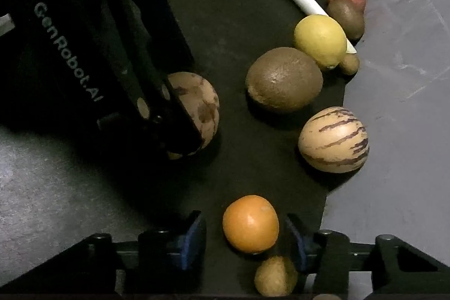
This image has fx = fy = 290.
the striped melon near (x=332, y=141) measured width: 5.0 centimetres
